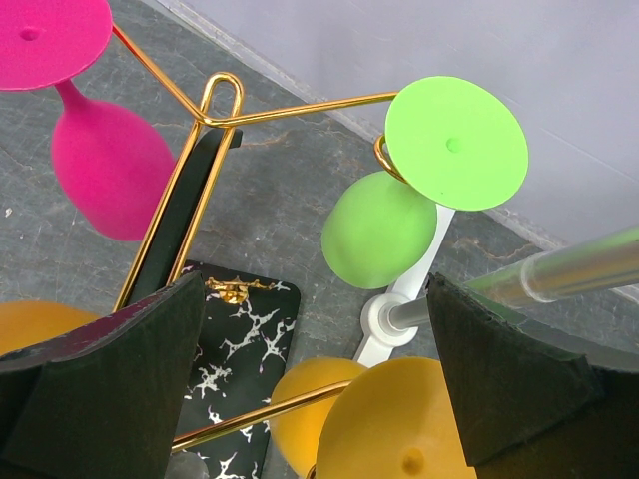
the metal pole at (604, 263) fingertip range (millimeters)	114
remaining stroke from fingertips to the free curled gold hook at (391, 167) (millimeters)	67
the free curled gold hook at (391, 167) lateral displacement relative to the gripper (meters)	0.038 right
